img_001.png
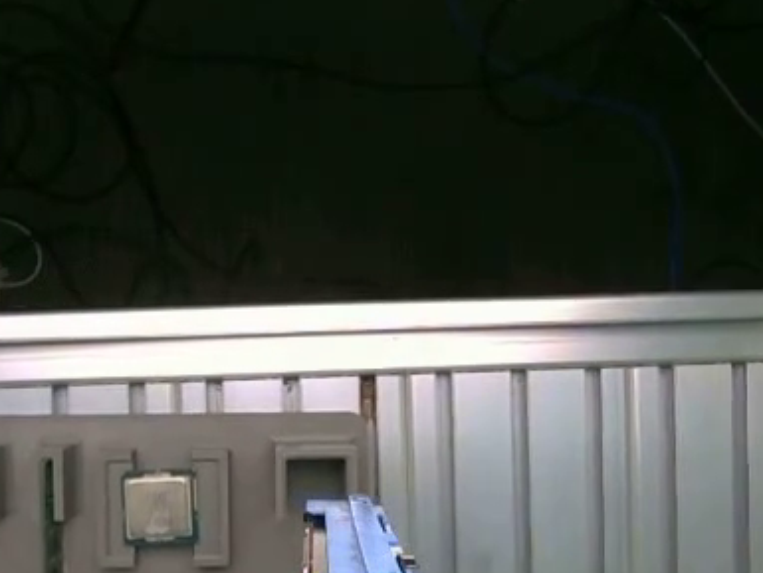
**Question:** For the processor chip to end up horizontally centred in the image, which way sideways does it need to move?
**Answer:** Right

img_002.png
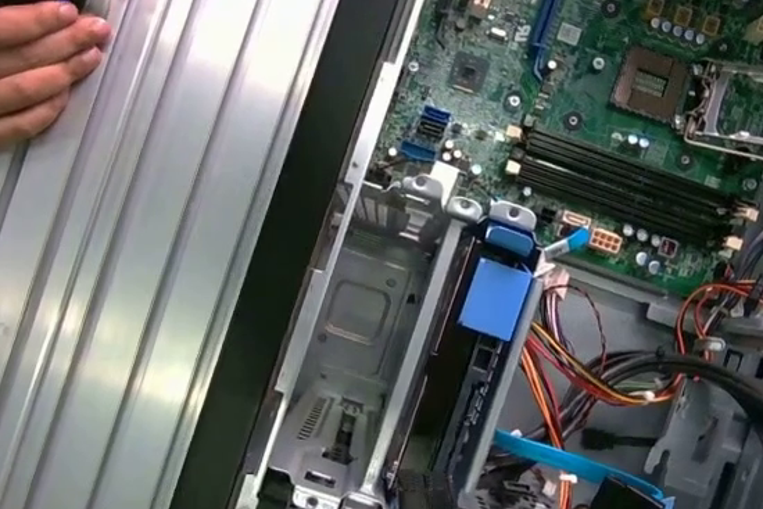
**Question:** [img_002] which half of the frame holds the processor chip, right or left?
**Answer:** Right

